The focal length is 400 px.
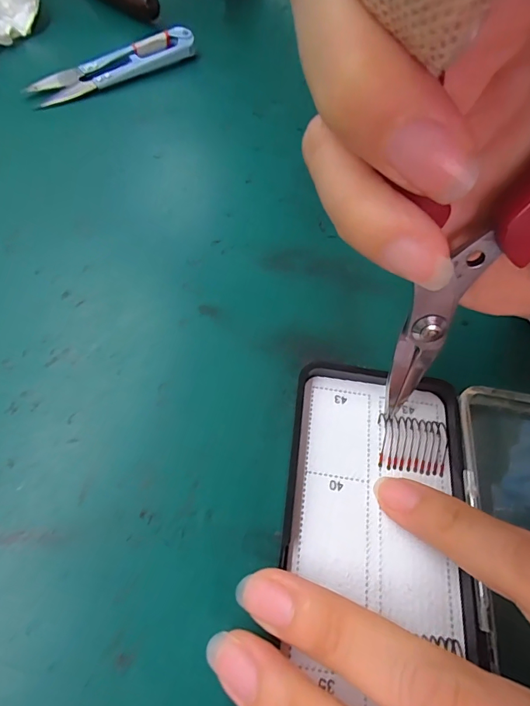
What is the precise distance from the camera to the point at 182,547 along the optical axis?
0.12m

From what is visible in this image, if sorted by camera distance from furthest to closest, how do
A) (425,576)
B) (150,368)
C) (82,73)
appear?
(82,73) → (150,368) → (425,576)

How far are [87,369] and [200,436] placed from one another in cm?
4.8

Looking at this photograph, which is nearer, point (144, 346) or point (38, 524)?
point (38, 524)

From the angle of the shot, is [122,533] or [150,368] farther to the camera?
[150,368]

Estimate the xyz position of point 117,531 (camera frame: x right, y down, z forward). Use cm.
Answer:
(-4.4, 5.3, 12.0)

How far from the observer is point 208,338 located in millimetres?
155

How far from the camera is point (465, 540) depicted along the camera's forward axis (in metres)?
0.10

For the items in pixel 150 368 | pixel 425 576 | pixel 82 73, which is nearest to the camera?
pixel 425 576

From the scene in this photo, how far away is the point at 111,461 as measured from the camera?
0.422 ft

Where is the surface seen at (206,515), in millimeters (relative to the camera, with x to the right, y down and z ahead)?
(-18, 50, 124)

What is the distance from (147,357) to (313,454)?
6.9 centimetres

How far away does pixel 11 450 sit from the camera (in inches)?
5.03

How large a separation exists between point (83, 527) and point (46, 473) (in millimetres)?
21

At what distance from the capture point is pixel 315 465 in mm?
130

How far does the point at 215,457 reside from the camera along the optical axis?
5.25 inches

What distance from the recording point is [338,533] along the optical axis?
0.397 ft

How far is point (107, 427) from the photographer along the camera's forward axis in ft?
0.44

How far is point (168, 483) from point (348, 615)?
6.4 centimetres

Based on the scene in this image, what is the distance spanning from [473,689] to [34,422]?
13.5 cm

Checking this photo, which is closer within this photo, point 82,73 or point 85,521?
point 85,521

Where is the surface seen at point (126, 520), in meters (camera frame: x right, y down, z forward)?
(-0.042, 0.050, 0.121)
